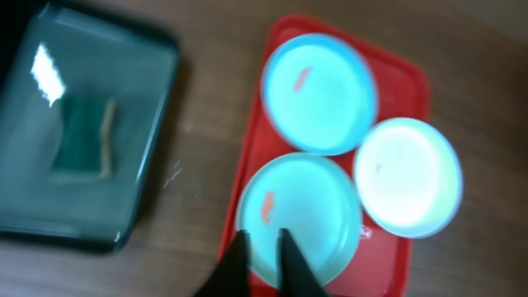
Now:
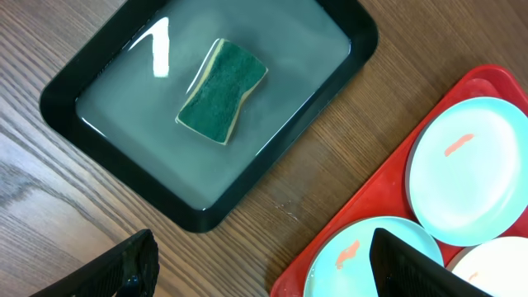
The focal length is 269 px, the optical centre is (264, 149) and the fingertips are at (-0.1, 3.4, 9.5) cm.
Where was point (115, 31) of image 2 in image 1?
out of view
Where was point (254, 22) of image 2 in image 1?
[83, 73]
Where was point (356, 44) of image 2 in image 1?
[173, 53]
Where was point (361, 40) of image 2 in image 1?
[172, 48]
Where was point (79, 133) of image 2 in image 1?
out of view
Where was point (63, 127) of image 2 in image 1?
out of view
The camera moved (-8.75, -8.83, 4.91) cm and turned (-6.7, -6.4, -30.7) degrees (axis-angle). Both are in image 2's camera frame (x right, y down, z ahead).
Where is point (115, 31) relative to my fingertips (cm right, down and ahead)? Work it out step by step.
In image 1: out of view, so can't triangulate
Depth by eye ≈ 23.0 cm
Right of the camera ≈ -12.9 cm
Down from the camera ≈ -10.2 cm
Offset = (right, down, depth) - fingertips = (-12.9, -10.2, 23.0) - (-0.1, 3.4, 9.5) = (-12.8, -13.6, 13.5) cm
Between the fingers? no
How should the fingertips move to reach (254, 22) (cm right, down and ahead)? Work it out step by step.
In image 1: (83, 73)
Lens distortion: small
Corrected for the turn = (83, 73) rotated by (6.7, 6.4, 30.7) degrees = (184, -31)
Parallax in x = 184 - 254 = -70 px
Pixels from centre = 184 - 264 = -80 px
Depth = (focal length · move right - pixels from centre · move ahead) / parallax = (269 · (-8.75) - (-80) · 4.91) / (-70) = (-2353.75 - (-392.8)) / (-70) = -1960.95 / (-70) = 28.0 cm
Right of the camera = (x - centre x) · depth / focal length = (254 - 264) · 28.0 / 269 = -1.0 cm
Down from the camera = (y - centre y) · depth / focal length = (22 - 149) · 28.0 / 269 = -13.2 cm
Offset = (right, down, depth) - fingertips = (-1.0, -13.2, 28.0) - (-0.1, 3.4, 9.5) = (-0.9, -16.6, 18.5) cm
Between the fingers? no
